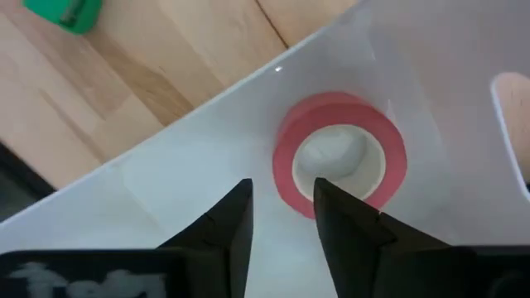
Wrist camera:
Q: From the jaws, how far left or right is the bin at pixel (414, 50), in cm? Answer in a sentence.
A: In the left-right direction, the bin at pixel (414, 50) is displaced from the claw by 6.2 centimetres right.
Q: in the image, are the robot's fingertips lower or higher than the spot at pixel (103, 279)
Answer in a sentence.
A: In the image, the robot's fingertips appear higher than the spot at pixel (103, 279).
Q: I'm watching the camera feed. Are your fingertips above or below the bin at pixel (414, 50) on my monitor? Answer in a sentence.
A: The fingertips appear below the bin at pixel (414, 50) in the image.
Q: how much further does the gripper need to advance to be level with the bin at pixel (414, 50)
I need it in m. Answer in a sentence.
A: The forward distance from the fingertips along the gripper's pointing direction to the bin at pixel (414, 50) is 0.042 metres.
